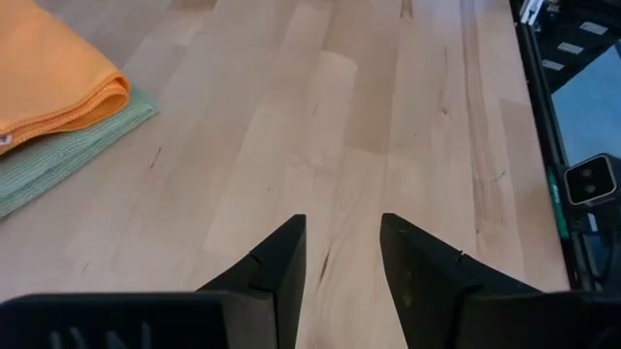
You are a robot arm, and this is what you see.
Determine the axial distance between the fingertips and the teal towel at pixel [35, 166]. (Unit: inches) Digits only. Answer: 4.7
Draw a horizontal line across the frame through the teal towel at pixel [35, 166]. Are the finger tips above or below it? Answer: below
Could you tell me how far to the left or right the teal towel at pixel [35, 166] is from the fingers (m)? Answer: left by 0.215
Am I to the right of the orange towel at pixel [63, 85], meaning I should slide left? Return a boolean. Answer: true
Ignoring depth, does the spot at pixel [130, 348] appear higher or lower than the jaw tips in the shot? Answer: lower
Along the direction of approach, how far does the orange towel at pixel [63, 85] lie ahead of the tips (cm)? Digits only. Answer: 15.7
